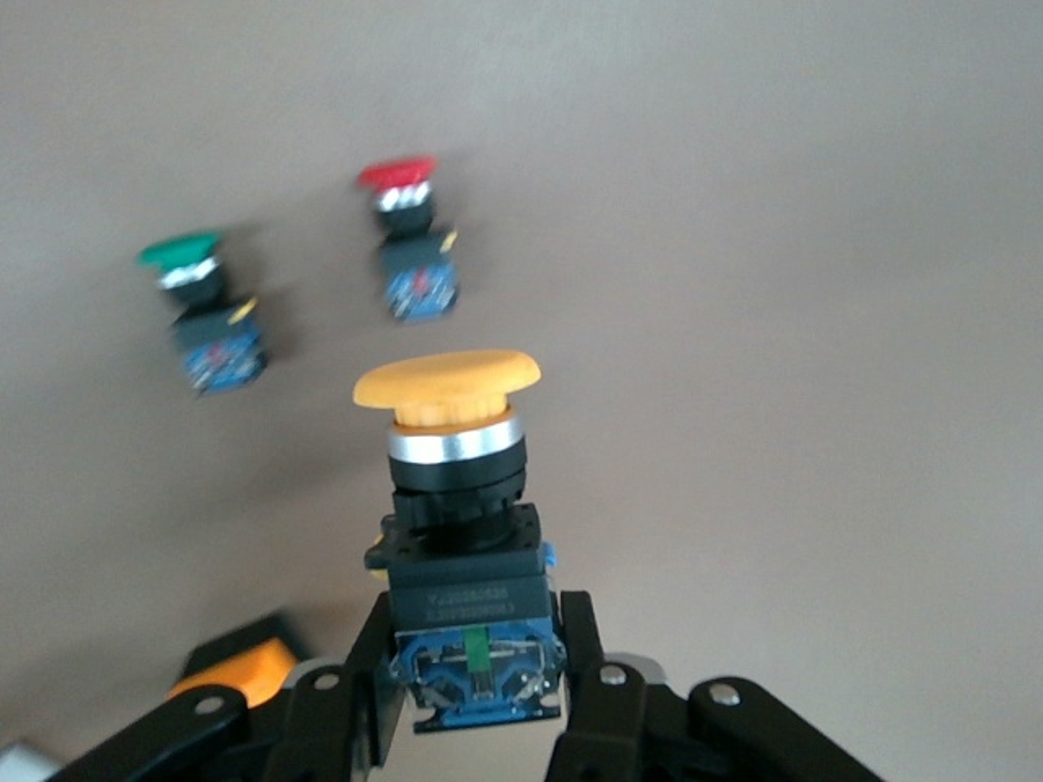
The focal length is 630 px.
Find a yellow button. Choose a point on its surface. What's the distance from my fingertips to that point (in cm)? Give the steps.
Where the fingertips would meet: pixel (483, 623), depth ~ 16.4 cm
Yellow button: pixel (444, 390), depth ~ 13.5 cm
Forward = object depth - fingertip depth = 13.5 - 16.4 = -2.9 cm
Right of the fingertips ~ -0.7 cm
Down from the fingertips ~ -6.0 cm
Straight-line distance = sqrt(forward**2 + right**2 + down**2) = sqrt((-2.9)**2 + (-0.7)**2 + (-6.0)**2) = 6.7 cm
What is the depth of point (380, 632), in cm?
13.6
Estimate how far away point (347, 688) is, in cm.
11.4
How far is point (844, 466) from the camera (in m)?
0.442
